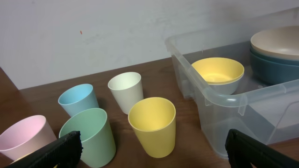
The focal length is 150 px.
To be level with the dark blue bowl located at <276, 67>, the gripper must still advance 21.5 cm.
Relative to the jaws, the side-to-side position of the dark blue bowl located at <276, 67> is 25.3 cm to the right.
